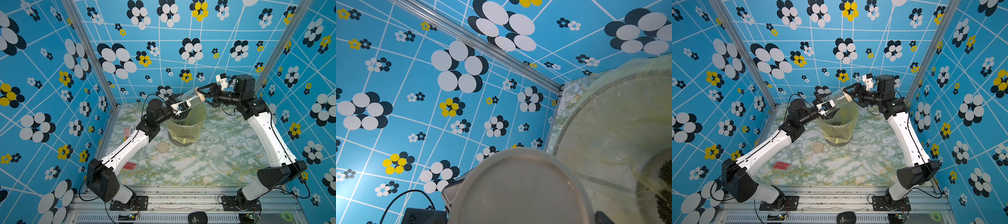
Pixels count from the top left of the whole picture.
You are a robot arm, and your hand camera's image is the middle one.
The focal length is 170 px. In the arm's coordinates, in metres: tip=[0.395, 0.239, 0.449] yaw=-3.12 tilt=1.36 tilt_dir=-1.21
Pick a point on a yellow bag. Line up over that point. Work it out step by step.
Yellow bag: pixel (653, 104)
Where the gripper would land: (513, 222)
Error right in the image ~ 0.060 m
Error up in the image ~ 0.166 m
Image right, in the arm's axes = (cos(yaw), sin(yaw)) = (cos(-3.12), sin(-3.12)) = (-1.000, -0.022)
Image up, in the arm's axes = (-sin(yaw), cos(yaw)) = (0.022, -1.000)
Move = error right * image right + error up * image up = 0.060 * (-1.000, -0.022) + 0.166 * (0.022, -1.000) = (-0.056, -0.167) m
Target = tip + move = (0.395, 0.239) + (-0.056, -0.167) = (0.339, 0.072) m
Length of the move = sqrt((-0.056)**2 + (-0.167)**2) = 0.176 m
Lined up before moving (within 0.02 m)? 0.176 >= 0.02, so no
